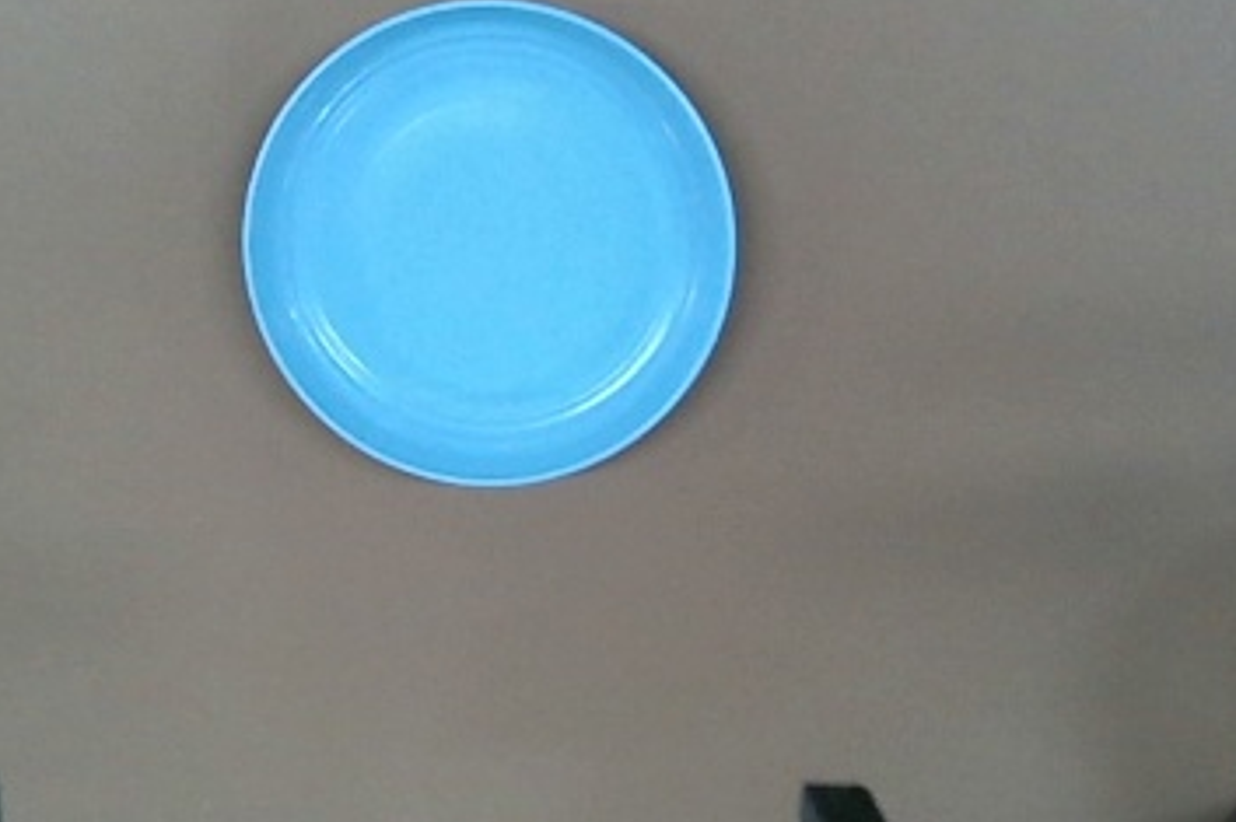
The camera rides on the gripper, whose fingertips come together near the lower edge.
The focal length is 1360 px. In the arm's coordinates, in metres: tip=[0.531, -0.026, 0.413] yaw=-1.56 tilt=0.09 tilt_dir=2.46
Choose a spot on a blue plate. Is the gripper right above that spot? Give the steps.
Blue plate: pixel (484, 243)
Where the gripper would land: (525, 280)
Error right in the picture: about -0.017 m
Error up in the picture: about 0.016 m
Picture right, in the arm's axes = (cos(yaw), sin(yaw)) = (cos(-1.56), sin(-1.56)) = (0.011, -1.000)
Picture up, in the arm's axes = (-sin(yaw), cos(yaw)) = (1.000, 0.011)
Move = error right * picture right + error up * picture up = -0.017 * (0.011, -1.000) + 0.016 * (1.000, 0.011) = (0.016, 0.017) m
Target = tip + move = (0.531, -0.026) + (0.016, 0.017) = (0.547, -0.009) m
Length of the move = sqrt(0.016^2 + 0.017^2) = 0.023 m
Lined up (within 0.02 m)? 0.023 >= 0.02, so no
